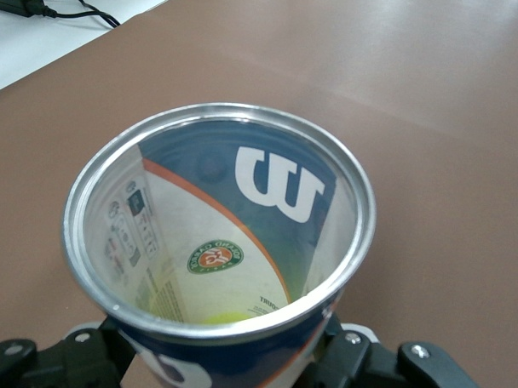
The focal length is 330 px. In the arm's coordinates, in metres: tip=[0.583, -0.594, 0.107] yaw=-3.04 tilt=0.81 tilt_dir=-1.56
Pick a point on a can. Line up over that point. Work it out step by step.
Can: pixel (217, 225)
Spot straight below the gripper: (222, 364)
Gap right in the image: about -0.007 m
Gap up in the image: about 0.034 m
Image right, in the arm's axes = (cos(yaw), sin(yaw)) = (cos(-3.04), sin(-3.04)) = (-0.995, -0.101)
Image up, in the arm's axes = (-sin(yaw), cos(yaw)) = (0.101, -0.995)
Move = gap right * image right + gap up * image up = -0.007 * (-0.995, -0.101) + 0.034 * (0.101, -0.995) = (0.010, -0.033) m
Target = tip + move = (0.583, -0.594) + (0.010, -0.033) = (0.593, -0.627) m
Distance to move = sqrt(0.010^2 + (-0.033)^2) = 0.034 m
Already lined up (within 0.02 m)? 0.034 >= 0.02, so no
